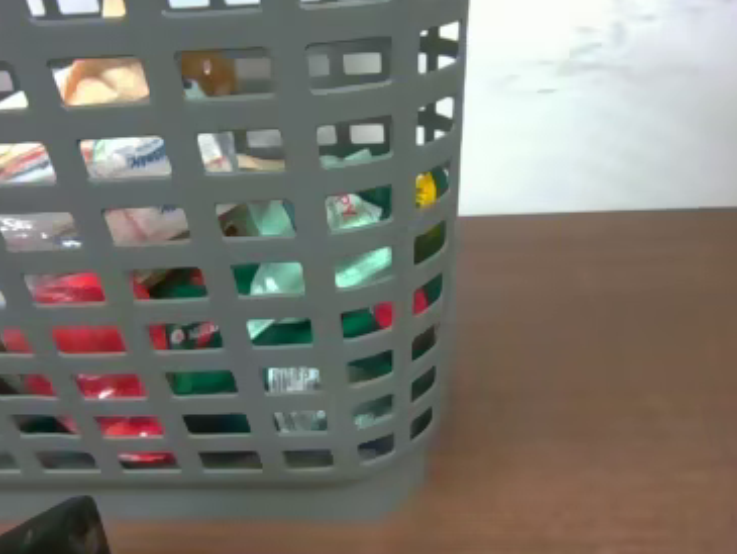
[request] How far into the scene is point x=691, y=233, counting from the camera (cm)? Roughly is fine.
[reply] 54 centimetres.
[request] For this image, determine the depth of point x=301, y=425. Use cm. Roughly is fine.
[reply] 27 centimetres.
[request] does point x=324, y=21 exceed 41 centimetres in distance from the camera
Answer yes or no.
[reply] No.
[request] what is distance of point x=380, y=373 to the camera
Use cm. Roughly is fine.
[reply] 27 centimetres.
